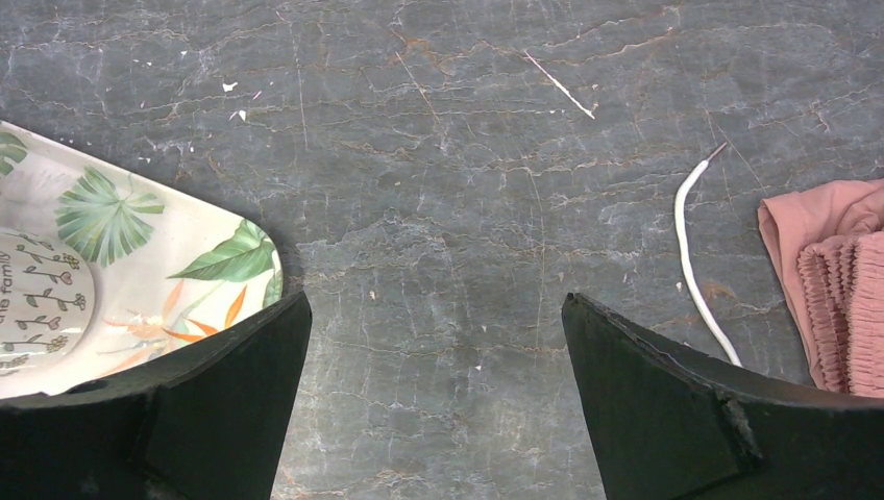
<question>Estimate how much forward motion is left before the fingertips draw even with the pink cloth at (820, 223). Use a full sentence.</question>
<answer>The approach depth from the fingertips to the pink cloth at (820, 223) is about 9.9 centimetres.</answer>
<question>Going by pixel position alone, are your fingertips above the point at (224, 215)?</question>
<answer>No.</answer>
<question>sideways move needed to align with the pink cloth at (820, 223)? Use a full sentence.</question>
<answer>Centering the tool tip on the pink cloth at (820, 223) calls for a sideways translation of 22.8 centimetres right.</answer>
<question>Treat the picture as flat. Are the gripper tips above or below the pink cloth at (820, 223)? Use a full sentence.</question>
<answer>The gripper tips appear below the pink cloth at (820, 223) in the picture.</answer>
